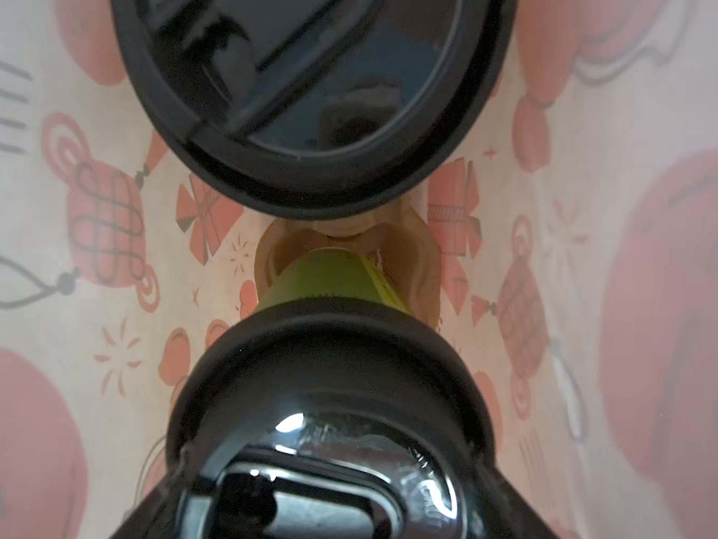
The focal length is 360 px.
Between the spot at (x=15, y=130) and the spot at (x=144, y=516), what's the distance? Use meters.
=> Around 0.084 meters
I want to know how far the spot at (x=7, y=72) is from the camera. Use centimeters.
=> Around 7.0 centimeters
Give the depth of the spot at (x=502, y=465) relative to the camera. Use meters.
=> Around 0.162 meters
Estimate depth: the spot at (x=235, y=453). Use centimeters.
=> Around 7.0 centimeters
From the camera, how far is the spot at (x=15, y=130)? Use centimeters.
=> Around 7.5 centimeters
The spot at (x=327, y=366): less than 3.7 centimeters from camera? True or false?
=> False
